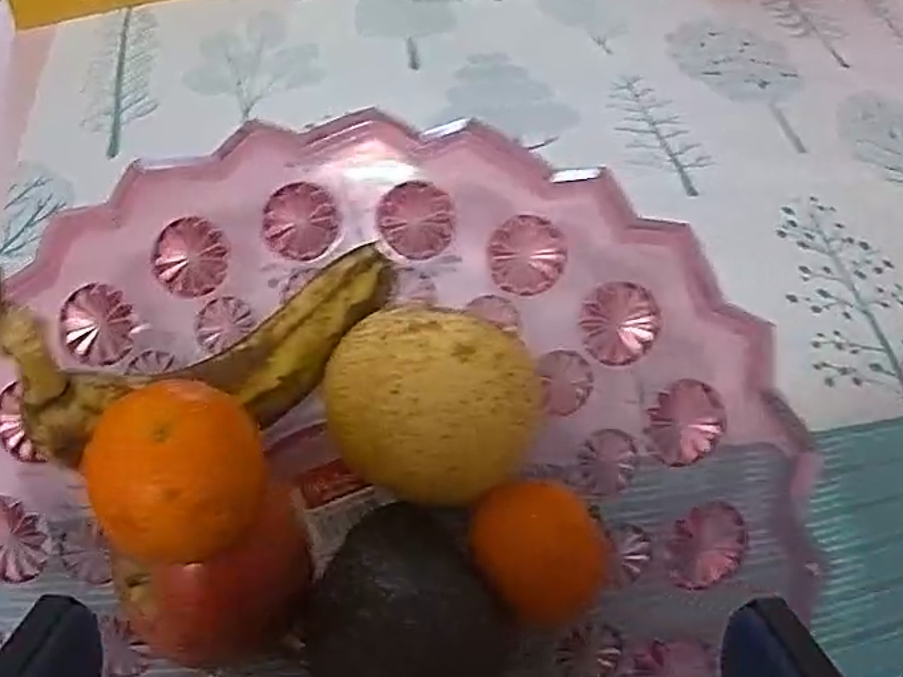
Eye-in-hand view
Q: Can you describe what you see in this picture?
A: I see a pink see-through scalloped tray holding a browned banana, a round yellow fruit, two orange citrus fruits, a reddish fruit and a dark one that looks like an avocado, with my gripper tips at the bottom corners.
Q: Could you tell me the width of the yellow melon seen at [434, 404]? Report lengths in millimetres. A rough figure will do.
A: 65 millimeters
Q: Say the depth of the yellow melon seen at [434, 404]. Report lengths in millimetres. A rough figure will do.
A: 229 millimeters
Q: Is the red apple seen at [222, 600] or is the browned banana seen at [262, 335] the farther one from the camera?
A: the browned banana
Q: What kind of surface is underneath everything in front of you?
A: It is a pale surface printed with grey-green trees, with a teal area towards the bottom.
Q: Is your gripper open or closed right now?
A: My gripper is open, with its two tips wide apart.
